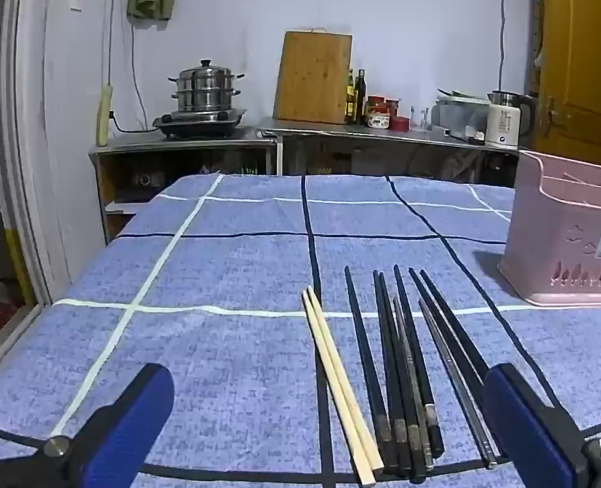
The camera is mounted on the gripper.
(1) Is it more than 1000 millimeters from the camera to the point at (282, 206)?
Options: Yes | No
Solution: No
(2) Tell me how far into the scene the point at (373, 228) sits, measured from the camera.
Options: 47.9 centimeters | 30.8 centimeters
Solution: 47.9 centimeters
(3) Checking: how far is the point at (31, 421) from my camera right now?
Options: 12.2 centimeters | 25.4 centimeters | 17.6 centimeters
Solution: 17.6 centimeters
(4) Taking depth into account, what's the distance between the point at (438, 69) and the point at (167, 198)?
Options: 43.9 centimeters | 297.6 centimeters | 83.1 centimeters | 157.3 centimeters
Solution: 157.3 centimeters
